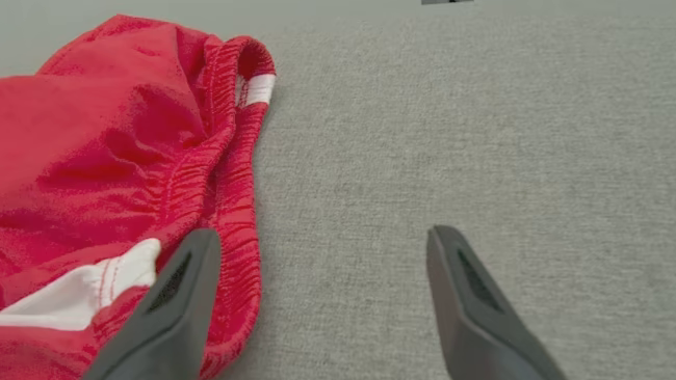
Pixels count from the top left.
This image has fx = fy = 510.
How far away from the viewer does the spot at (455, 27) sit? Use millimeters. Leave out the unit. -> 330
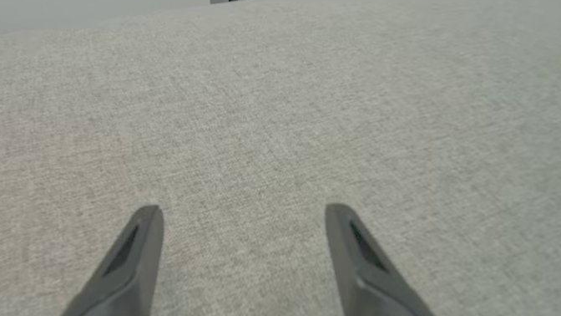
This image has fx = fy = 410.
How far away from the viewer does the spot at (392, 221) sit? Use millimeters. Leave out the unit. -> 141
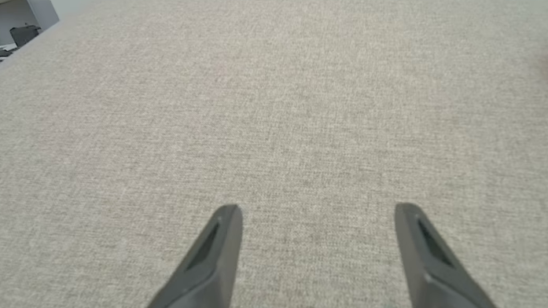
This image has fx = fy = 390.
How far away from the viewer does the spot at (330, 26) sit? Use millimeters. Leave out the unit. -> 288
